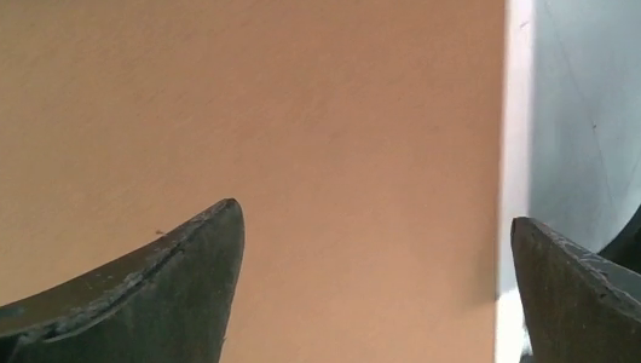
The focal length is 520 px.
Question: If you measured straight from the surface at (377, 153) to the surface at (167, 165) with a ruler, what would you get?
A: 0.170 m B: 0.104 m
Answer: B

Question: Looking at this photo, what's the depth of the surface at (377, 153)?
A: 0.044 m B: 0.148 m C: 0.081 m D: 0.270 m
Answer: D

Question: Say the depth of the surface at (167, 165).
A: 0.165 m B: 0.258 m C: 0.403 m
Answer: B

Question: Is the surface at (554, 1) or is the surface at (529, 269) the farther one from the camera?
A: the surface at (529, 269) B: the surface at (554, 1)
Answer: B

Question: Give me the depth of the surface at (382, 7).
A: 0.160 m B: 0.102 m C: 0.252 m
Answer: C

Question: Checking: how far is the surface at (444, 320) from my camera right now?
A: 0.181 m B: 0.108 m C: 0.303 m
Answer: C

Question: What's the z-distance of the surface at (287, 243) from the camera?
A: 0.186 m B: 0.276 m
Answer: B

